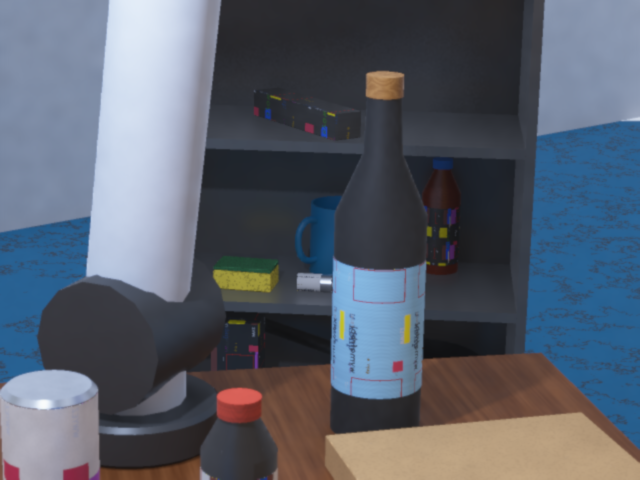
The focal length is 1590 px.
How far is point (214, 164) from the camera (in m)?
2.449
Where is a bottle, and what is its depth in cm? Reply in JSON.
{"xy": [239, 440], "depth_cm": 105.7}
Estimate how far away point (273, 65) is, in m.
2.401
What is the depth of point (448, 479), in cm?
118.1
